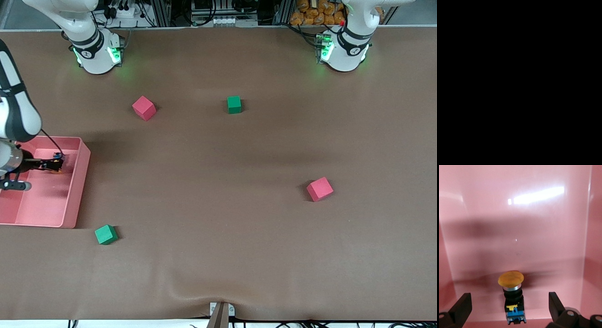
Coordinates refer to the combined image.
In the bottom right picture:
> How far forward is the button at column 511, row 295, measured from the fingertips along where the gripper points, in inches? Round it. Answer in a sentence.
Looking down the gripper's axis, the fingertips are behind the button at column 511, row 295 by 1 inch.
